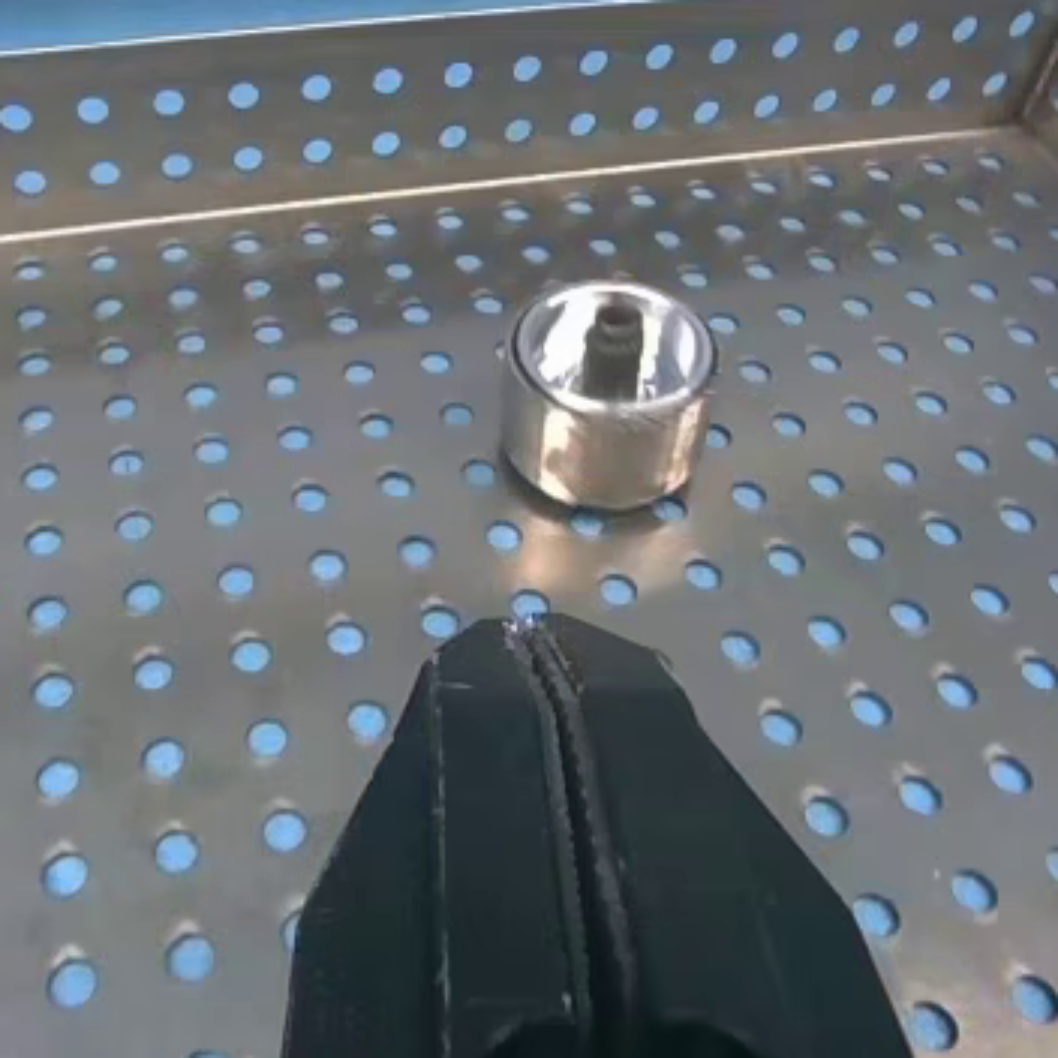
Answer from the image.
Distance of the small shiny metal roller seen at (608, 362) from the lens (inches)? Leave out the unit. 8.0
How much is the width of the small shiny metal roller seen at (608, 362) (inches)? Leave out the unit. 1.3
